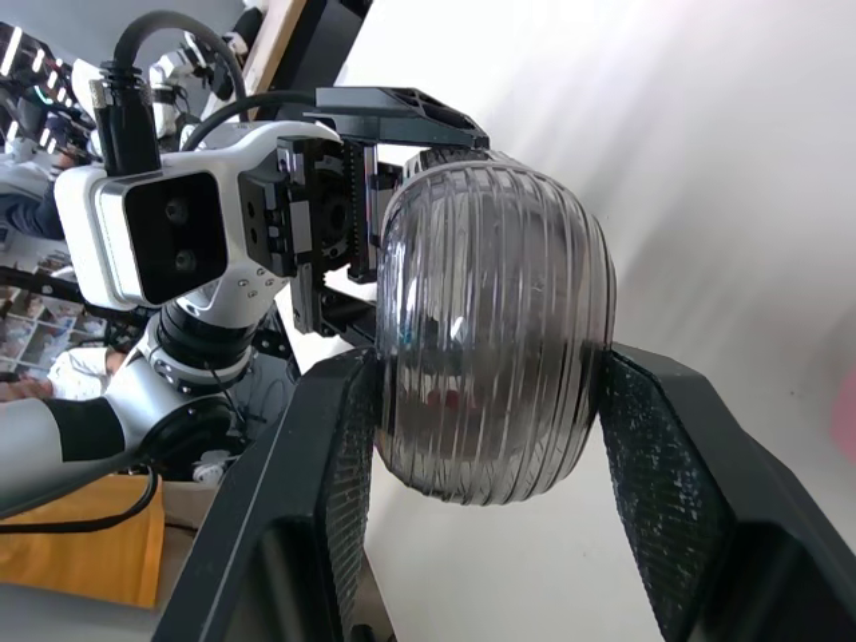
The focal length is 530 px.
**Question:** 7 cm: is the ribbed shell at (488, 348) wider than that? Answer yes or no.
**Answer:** no

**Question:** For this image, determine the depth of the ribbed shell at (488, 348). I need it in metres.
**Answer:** 0.085 m

